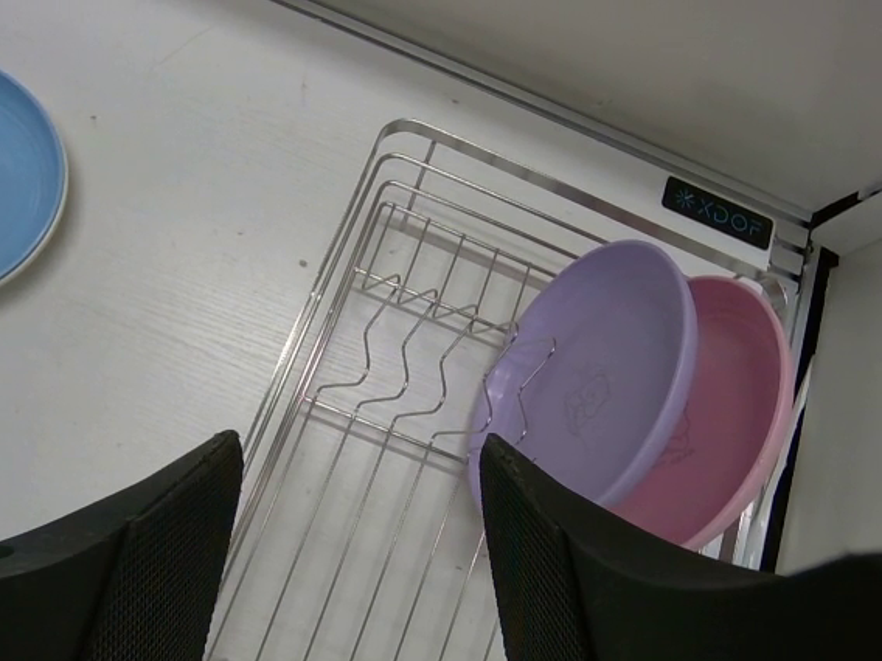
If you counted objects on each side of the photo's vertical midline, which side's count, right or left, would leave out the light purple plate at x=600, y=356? left
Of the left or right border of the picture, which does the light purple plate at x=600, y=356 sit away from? left
